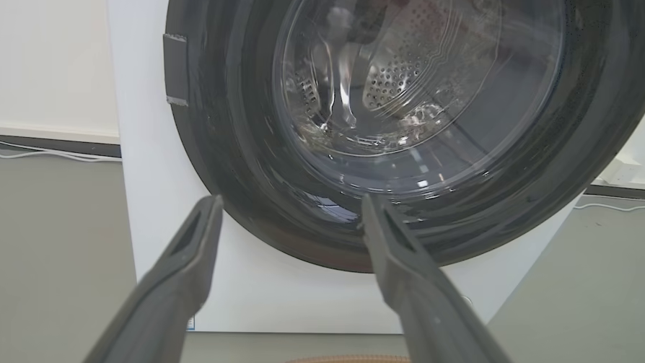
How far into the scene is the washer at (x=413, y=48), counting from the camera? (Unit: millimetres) 415 millimeters
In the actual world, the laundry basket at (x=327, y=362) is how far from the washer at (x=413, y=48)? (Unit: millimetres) 409 millimeters
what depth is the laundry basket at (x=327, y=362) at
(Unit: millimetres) 470 millimeters
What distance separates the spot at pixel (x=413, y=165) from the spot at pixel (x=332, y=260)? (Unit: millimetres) 167 millimeters
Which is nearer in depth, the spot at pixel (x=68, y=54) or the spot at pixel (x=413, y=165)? the spot at pixel (x=413, y=165)
